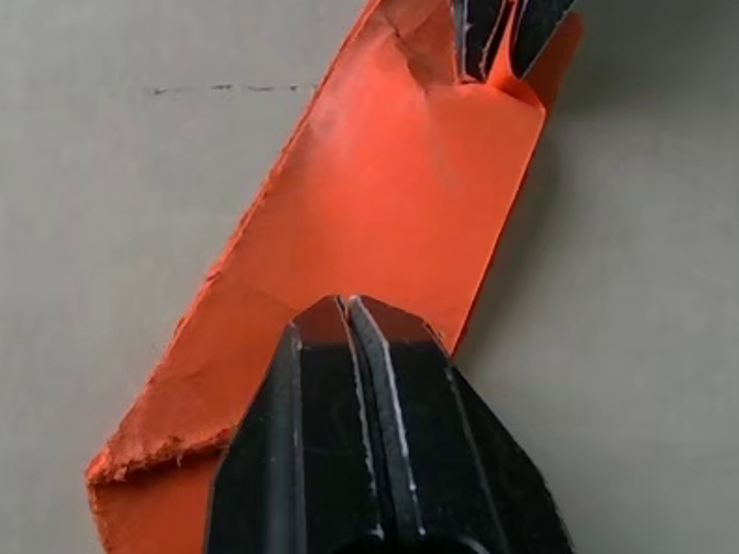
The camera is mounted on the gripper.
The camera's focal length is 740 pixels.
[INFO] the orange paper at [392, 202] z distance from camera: 11.5 cm.
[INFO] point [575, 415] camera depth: 10.9 cm.
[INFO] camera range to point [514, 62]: 12.0 cm.
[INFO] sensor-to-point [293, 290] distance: 10.9 cm.
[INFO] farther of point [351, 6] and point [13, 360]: Point [351, 6].
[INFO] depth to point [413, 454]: 6.4 cm.
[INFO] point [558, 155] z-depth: 12.8 cm.
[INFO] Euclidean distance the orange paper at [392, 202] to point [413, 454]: 5.7 cm.
